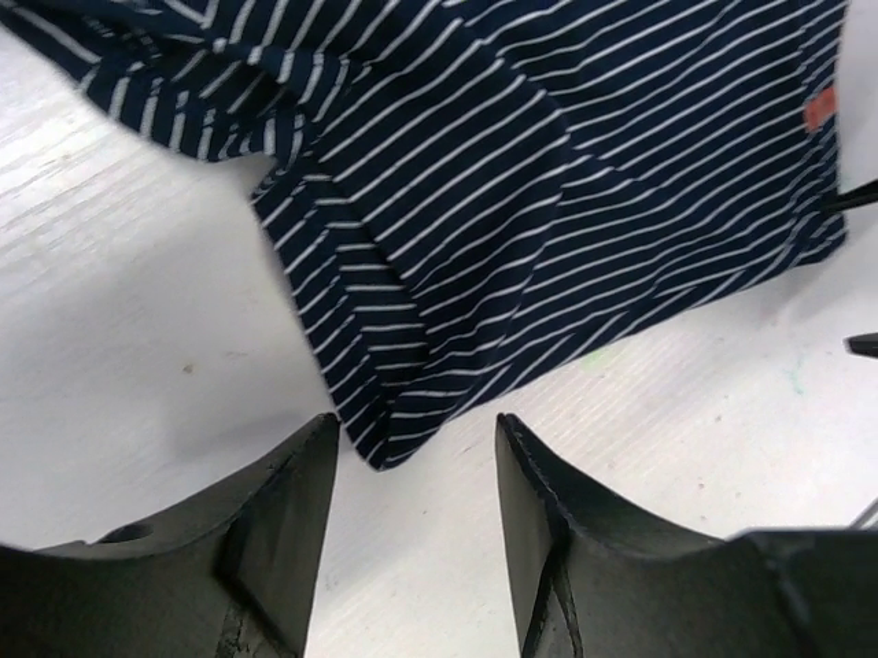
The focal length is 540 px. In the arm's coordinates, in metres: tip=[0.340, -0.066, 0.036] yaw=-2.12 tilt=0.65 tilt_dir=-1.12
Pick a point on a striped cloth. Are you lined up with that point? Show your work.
Striped cloth: pixel (511, 184)
Where the gripper would land if it went straight down: (396, 394)
Error right in the picture ≈ 0.033 m
Error up in the picture ≈ 0.063 m
Picture right, in the arm's axes = (cos(yaw), sin(yaw)) = (cos(-2.12), sin(-2.12)) = (-0.522, -0.853)
Picture up, in the arm's axes = (-sin(yaw), cos(yaw)) = (0.853, -0.522)
Move = error right · picture right + error up · picture up = 0.033 · (-0.522, -0.853) + 0.063 · (0.853, -0.522) = (0.037, -0.061) m
Goal = tip + move = (0.340, -0.066) + (0.037, -0.061) = (0.377, -0.127) m
Distance to move = √(0.037² + (-0.061)²) = 0.071 m
Lined up (within 0.02 m)? 0.071 ≥ 0.02, so no
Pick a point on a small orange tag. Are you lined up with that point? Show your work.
Small orange tag: pixel (821, 108)
Where the gripper would land if it went straight down: (396, 394)
Error right in the picture ≈ 0.172 m
Error up in the picture ≈ 0.090 m
Picture right, in the arm's axes = (cos(yaw), sin(yaw)) = (cos(-2.12), sin(-2.12)) = (-0.522, -0.853)
Picture up, in the arm's axes = (-sin(yaw), cos(yaw)) = (0.853, -0.522)
Move = error right · picture right + error up · picture up = 0.172 · (-0.522, -0.853) + 0.090 · (0.853, -0.522) = (-0.013, -0.194) m
Goal = tip + move = (0.340, -0.066) + (-0.013, -0.194) = (0.327, -0.260) m
Distance to move = √((-0.013)² + (-0.194)²) = 0.194 m
Lined up (within 0.02 m)? 0.194 ≥ 0.02, so no
